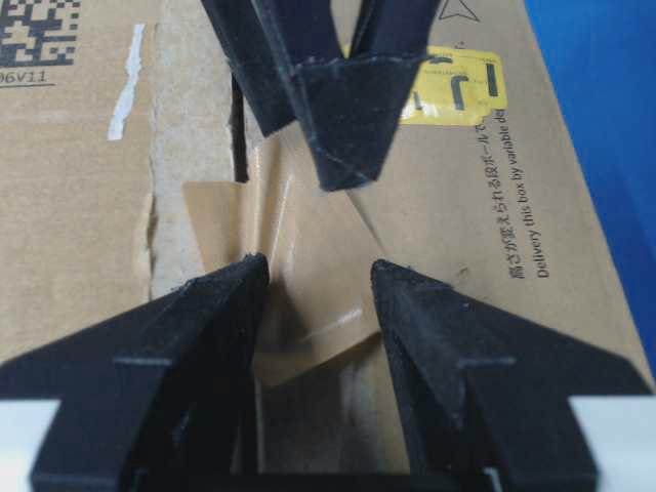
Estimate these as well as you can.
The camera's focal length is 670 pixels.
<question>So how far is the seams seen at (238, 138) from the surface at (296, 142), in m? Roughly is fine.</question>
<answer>That's roughly 0.02 metres.</answer>
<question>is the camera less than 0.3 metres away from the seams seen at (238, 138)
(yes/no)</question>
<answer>Yes</answer>
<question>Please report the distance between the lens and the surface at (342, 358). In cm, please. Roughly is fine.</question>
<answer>The camera is 18 centimetres from the surface at (342, 358).</answer>
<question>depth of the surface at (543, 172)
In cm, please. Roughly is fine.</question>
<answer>About 20 centimetres from the camera.</answer>
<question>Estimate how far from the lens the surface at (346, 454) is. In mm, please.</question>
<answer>Roughly 152 millimetres from the viewpoint.</answer>
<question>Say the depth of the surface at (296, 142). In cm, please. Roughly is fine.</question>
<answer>That's 18 centimetres.</answer>
